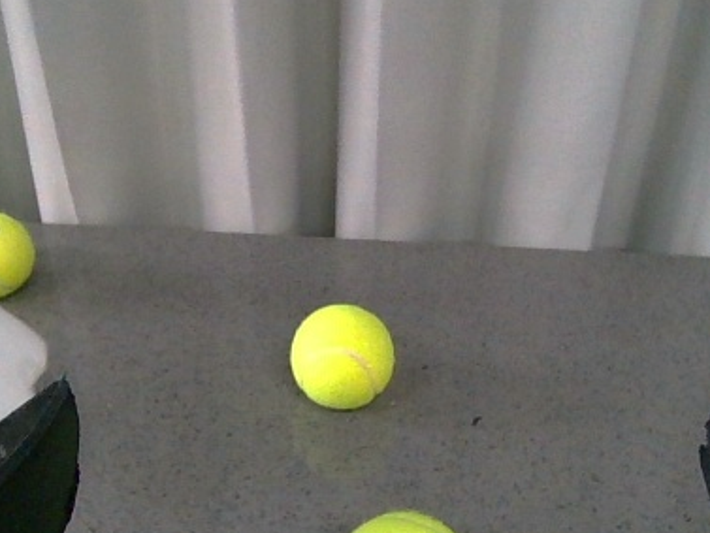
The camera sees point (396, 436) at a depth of 48.4 cm.
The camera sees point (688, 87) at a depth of 64.9 cm.
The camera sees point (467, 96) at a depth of 64.5 cm.
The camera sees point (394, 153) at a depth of 65.0 cm.
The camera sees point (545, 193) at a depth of 67.1 cm.
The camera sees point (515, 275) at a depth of 65.2 cm.
